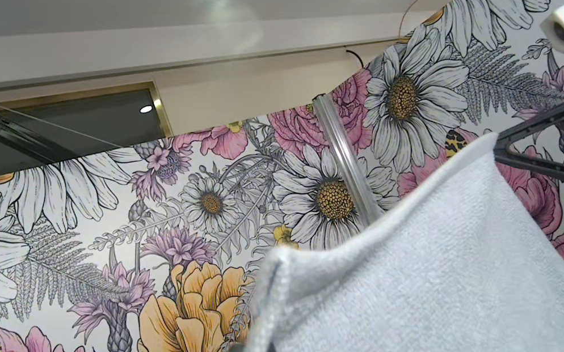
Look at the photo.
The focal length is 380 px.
If you measured straight from the spot at pixel (283, 238) to the spot at pixel (294, 229) with a ruler, what would you get? Reply in plain English. -> Estimated: 0.036 m.
In terms of depth, which comes first from the camera: the spot at pixel (384, 338) or the spot at pixel (62, 253)? Reply in plain English. -> The spot at pixel (384, 338), by the look of it.
between the spot at pixel (15, 318) and the spot at pixel (283, 238) which is further from camera
Reply in plain English. -> the spot at pixel (283, 238)
Is the spot at pixel (294, 229) located more distant from the camera compared to the spot at pixel (345, 338)? Reply YES or NO. -> YES
What distance is the spot at pixel (70, 243) from the camera at? Reply in plain English. -> Approximately 0.636 m.
